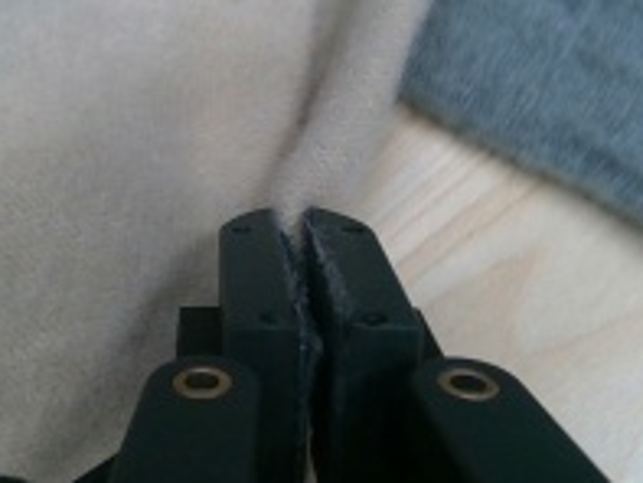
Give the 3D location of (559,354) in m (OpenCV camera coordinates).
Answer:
(0.037, 0.018, 0.117)

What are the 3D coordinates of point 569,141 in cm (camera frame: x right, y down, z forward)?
(3.9, -1.6, 12.0)

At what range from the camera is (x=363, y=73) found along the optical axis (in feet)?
0.388

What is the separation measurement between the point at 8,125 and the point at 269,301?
0.052 metres

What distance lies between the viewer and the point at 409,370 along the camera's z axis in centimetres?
7.6

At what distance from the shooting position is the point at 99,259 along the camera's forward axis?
3.58 inches

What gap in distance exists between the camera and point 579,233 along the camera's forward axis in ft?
0.405

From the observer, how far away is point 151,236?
9.3cm

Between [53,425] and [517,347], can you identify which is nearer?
[53,425]

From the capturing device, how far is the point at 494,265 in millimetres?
121

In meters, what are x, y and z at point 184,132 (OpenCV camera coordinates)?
(-0.020, -0.016, 0.099)

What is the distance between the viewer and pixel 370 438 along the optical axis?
7.7cm

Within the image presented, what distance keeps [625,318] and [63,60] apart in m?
0.099

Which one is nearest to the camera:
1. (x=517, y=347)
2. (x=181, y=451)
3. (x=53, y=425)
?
(x=181, y=451)

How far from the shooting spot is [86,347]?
0.088 m

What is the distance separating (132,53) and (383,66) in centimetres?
4.3

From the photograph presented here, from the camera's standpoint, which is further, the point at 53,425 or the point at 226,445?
the point at 53,425

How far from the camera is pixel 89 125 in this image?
0.106 metres

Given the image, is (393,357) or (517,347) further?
(517,347)

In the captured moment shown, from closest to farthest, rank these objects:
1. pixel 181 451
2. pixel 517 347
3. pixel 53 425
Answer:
pixel 181 451 < pixel 53 425 < pixel 517 347

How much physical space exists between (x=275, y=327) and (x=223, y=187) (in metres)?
0.032

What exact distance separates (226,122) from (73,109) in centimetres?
2.5
